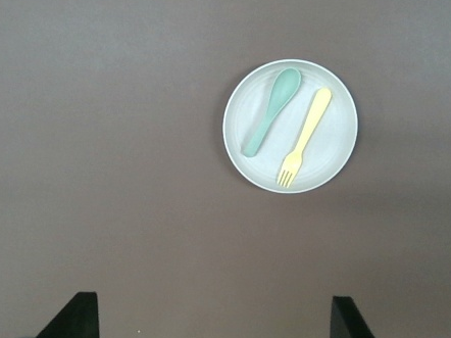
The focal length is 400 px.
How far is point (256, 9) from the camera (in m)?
0.574
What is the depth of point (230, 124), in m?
0.599
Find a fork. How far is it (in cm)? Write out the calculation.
Location: (292, 163)
Edges: (281, 185), (328, 89)
Apparent span = √((328 - 281)² + (185 - 89)²) = 107 px
Real span ≈ 16.0 cm
Distance = focal length · real span / apparent span = 400 · 16.0 / 107 = 59.8 cm
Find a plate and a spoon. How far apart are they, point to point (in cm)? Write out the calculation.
Plate: at (331, 146), depth ≈ 61.0 cm
Spoon: at (288, 82), depth ≈ 58.0 cm
Gap in the image plane ≈ 11.6 cm
Depth gap = 61.0 - 58.0 = 3.0 cm
Distance = √(gap in the image plane² + depth gap²) = √(11.6² + 3.0²) = 12.0 cm
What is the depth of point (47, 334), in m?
0.118
